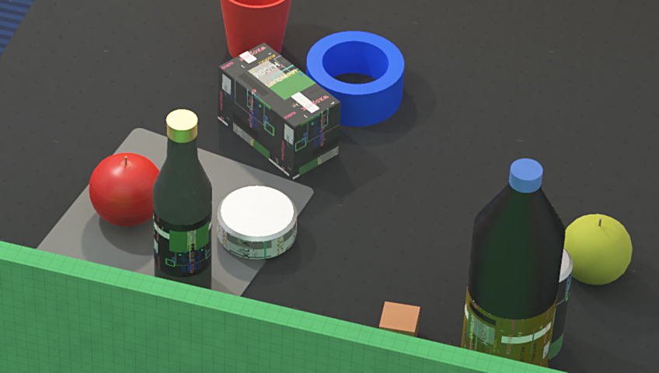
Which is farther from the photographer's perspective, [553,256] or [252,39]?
[252,39]

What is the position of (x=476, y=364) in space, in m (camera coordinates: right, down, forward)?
(0.120, 0.145, 2.071)

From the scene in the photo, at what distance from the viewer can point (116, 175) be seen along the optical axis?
2681 millimetres

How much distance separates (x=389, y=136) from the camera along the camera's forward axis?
285.1 centimetres

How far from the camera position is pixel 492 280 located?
94.79 inches

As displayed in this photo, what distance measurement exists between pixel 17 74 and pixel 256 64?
0.292 metres

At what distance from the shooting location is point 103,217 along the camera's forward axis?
270.3cm

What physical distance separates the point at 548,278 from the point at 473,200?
1.250 feet

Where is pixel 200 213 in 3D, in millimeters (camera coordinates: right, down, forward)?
(-130, 27, 2565)

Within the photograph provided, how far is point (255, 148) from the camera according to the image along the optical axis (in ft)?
9.279

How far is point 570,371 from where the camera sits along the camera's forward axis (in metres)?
2.597

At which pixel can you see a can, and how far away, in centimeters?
(256, 222), 268.8 centimeters

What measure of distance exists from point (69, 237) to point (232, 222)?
7.01 inches

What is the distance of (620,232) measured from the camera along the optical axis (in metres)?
2.657

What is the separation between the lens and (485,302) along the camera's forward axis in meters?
2.432

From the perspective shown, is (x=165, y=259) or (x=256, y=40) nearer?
(x=165, y=259)

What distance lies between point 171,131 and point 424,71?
51.2 cm

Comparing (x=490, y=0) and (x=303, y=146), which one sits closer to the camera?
(x=303, y=146)
